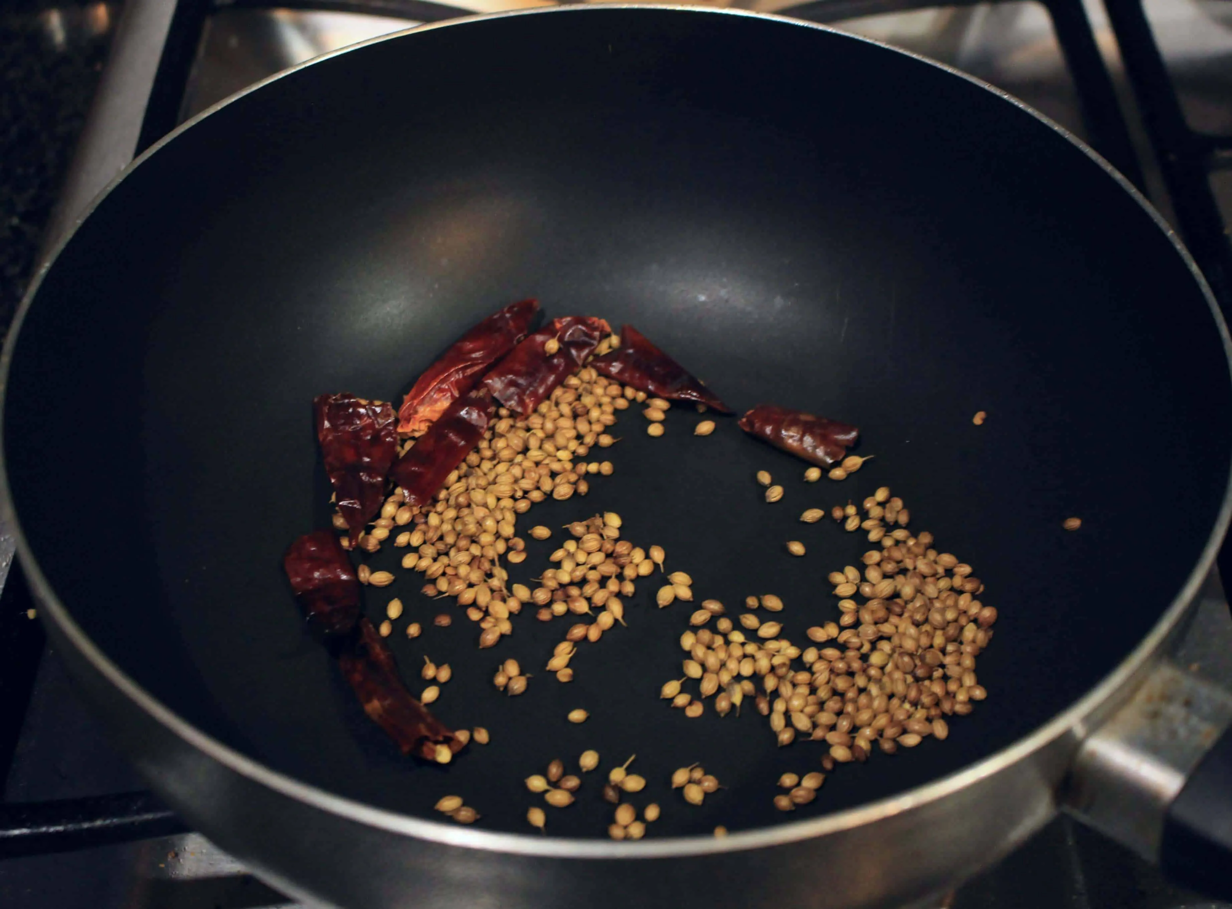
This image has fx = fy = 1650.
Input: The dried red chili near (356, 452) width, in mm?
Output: 17 millimeters
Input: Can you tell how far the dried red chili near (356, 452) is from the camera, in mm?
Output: 371 millimeters
